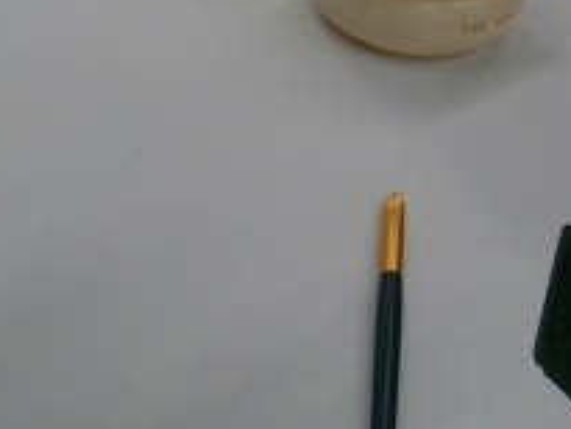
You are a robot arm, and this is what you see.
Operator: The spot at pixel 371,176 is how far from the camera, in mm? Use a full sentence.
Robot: From the viewpoint of this photo, the spot at pixel 371,176 is 258 millimeters away.
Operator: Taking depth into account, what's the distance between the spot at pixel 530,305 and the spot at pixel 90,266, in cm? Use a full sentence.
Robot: The real-world distance between the spot at pixel 530,305 and the spot at pixel 90,266 is approximately 15.4 centimeters.
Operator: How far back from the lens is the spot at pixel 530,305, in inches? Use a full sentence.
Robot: The range from the camera to the spot at pixel 530,305 is 8.9 inches.
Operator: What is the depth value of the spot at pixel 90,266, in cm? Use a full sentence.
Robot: The distance from the camera to the spot at pixel 90,266 is 20.8 centimeters.
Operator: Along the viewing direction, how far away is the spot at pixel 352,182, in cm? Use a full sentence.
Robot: The z-distance from the camera to the spot at pixel 352,182 is 25.4 centimeters.
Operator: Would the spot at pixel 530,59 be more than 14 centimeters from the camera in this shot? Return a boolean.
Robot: true
